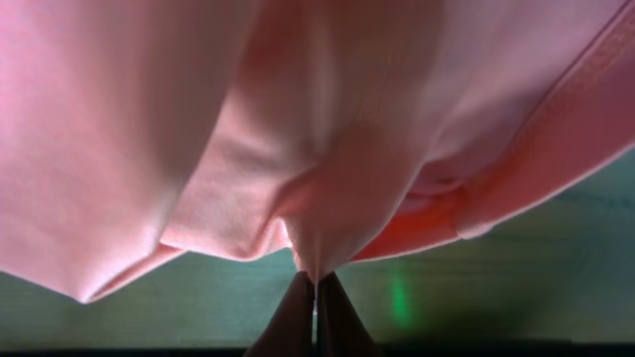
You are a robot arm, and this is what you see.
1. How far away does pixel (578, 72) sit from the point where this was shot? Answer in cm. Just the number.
6.9
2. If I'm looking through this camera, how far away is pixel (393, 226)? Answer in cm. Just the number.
10.0
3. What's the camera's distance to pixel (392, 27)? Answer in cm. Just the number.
6.1
